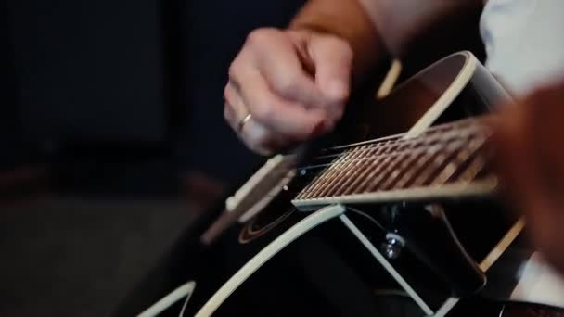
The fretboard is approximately 59 millimeters in width.
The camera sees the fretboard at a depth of 1004 millimeters.
